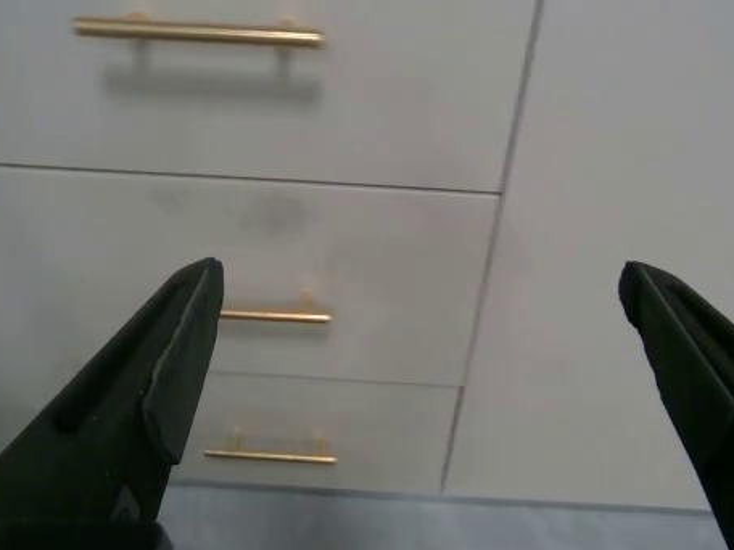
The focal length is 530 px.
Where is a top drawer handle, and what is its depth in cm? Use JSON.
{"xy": [295, 37], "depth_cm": 30.1}
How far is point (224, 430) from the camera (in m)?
0.625
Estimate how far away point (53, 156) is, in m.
0.387
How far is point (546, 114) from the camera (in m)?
0.358
